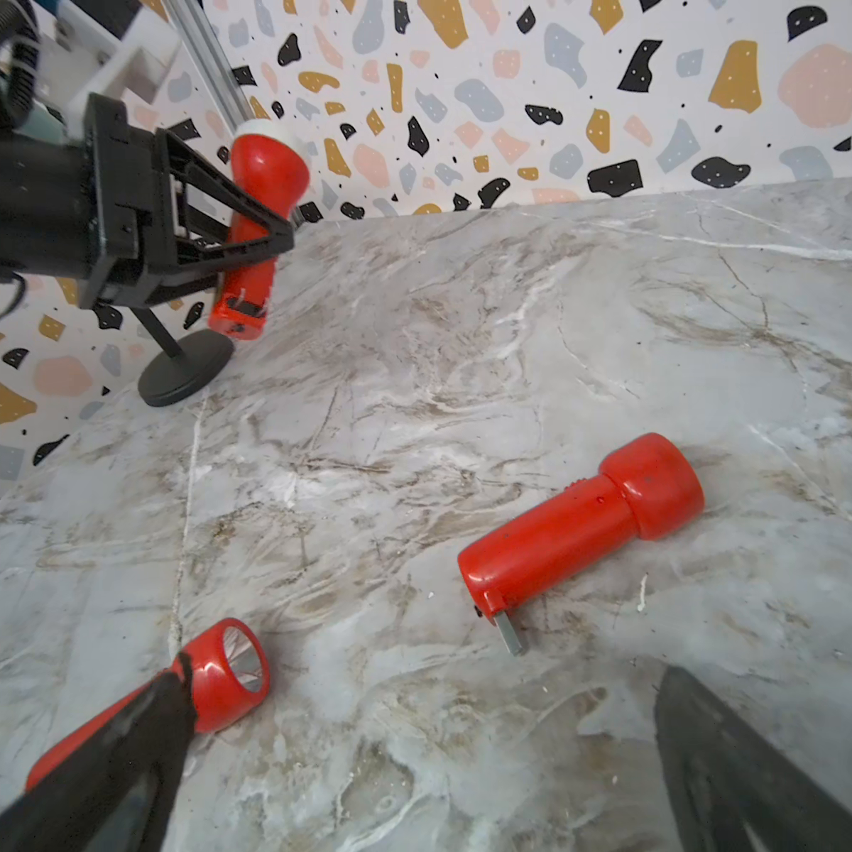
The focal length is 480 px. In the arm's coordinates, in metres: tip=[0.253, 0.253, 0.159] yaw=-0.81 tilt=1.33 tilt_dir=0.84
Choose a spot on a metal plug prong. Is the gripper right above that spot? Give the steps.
Metal plug prong: at (511, 636)
Spot straight below the gripper: (546, 850)
Error right in the picture ≈ 0.000 m
Error up in the picture ≈ 0.071 m
Picture right, in the arm's axes = (cos(yaw), sin(yaw)) = (cos(-0.81), sin(-0.81)) = (0.689, -0.724)
Picture up, in the arm's axes = (-sin(yaw), cos(yaw)) = (0.724, 0.689)
Move = error right × picture right + error up × picture up = 0.000 × (0.689, -0.724) + 0.071 × (0.724, 0.689) = (0.051, 0.049) m
Target = tip + move = (0.253, 0.253) + (0.051, 0.049) = (0.304, 0.302) m
Distance to move = √(0.051² + 0.049²) = 0.071 m
Lined up (within 0.02 m)? 0.071 ≥ 0.02, so no
